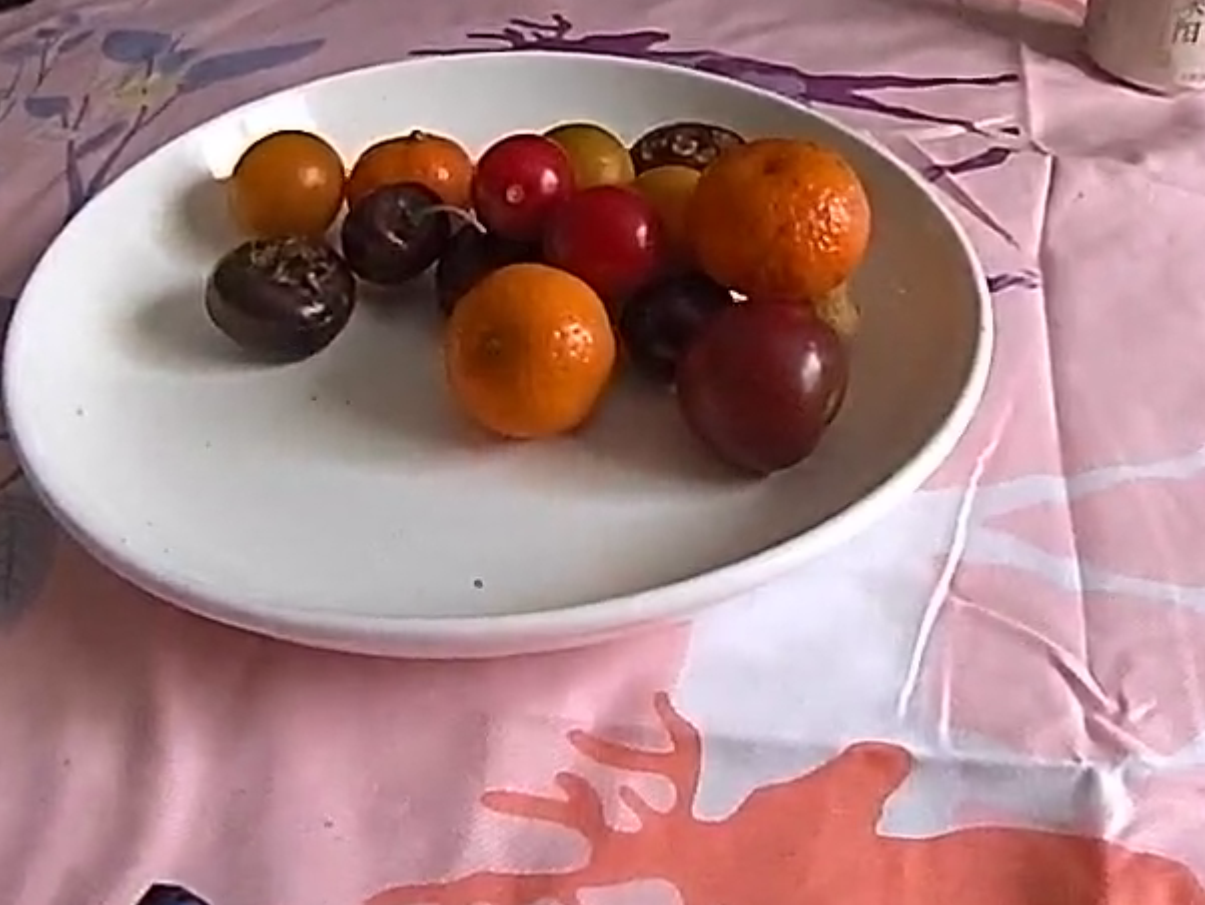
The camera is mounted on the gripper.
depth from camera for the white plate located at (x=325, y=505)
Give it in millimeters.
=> 277 millimeters
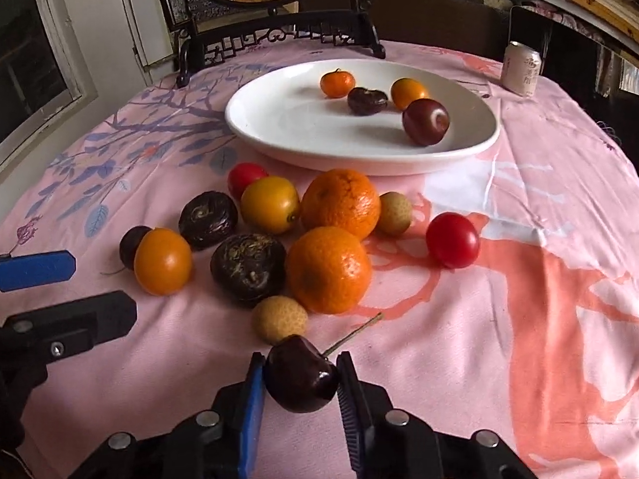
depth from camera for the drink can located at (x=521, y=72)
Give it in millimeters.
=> 289 millimeters
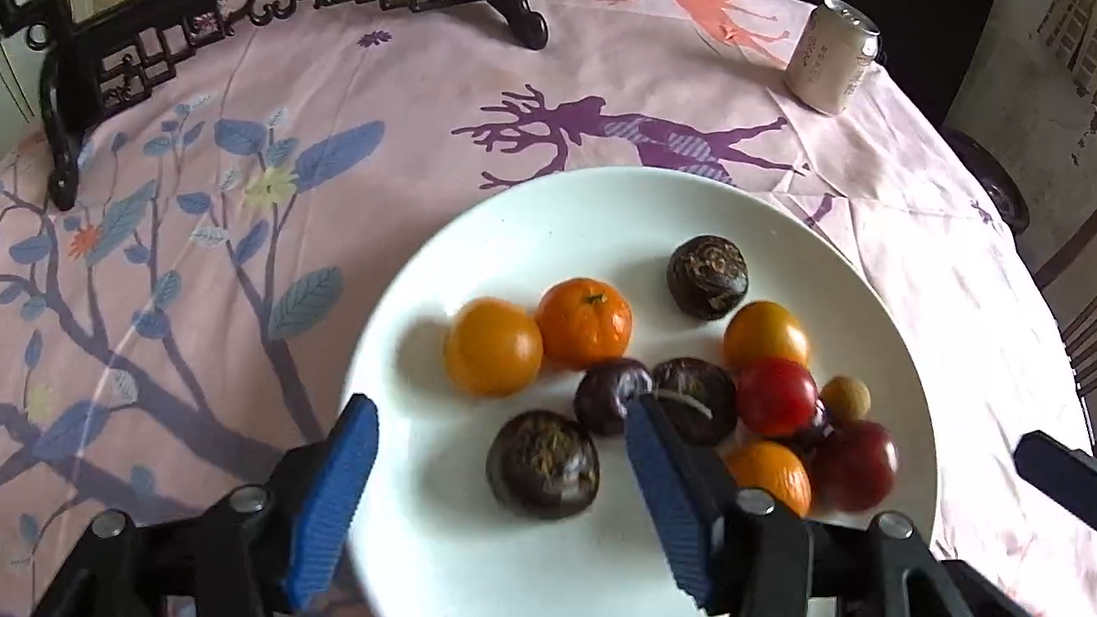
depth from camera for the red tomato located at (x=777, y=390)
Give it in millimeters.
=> 159 millimeters
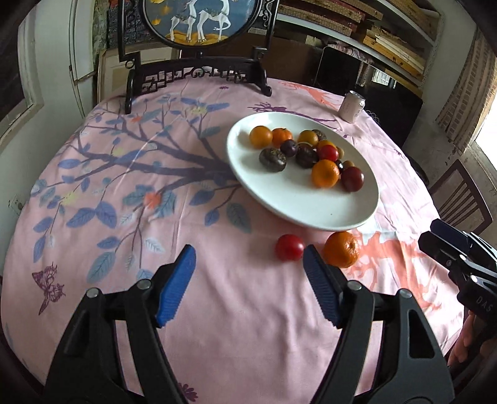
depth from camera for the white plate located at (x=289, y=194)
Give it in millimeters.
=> 254 millimeters
